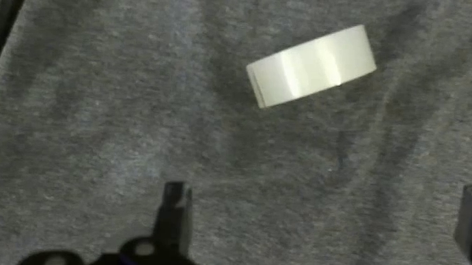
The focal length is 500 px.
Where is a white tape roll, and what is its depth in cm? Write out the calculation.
Pixel: (312, 67)
Edges: (252, 87), (371, 47)
Apparent span = sqrt((371 - 252)^2 + (87 - 47)^2) = 126 px
Actual span ≈ 5.5 cm
Depth = focal length * actual span / apparent span = 500 * 5.5 / 126 = 21.8 cm
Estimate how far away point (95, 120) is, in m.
0.237
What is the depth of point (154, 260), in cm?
11.1
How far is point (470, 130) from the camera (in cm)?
25.3
